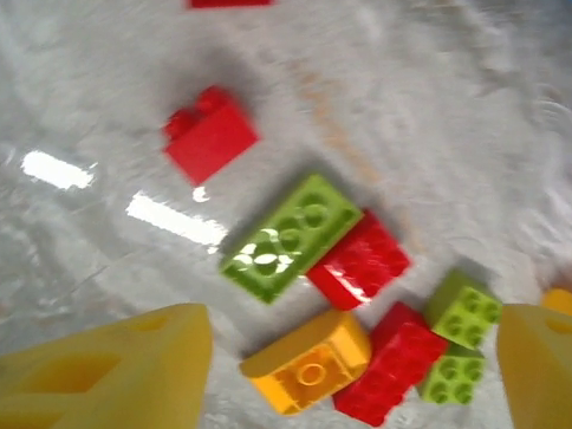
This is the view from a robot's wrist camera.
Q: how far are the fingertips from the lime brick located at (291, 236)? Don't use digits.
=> thirteen centimetres
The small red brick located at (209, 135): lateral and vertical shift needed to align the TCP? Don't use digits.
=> left: five centimetres, then up: zero centimetres
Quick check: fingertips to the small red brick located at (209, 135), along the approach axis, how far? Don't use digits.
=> nine centimetres
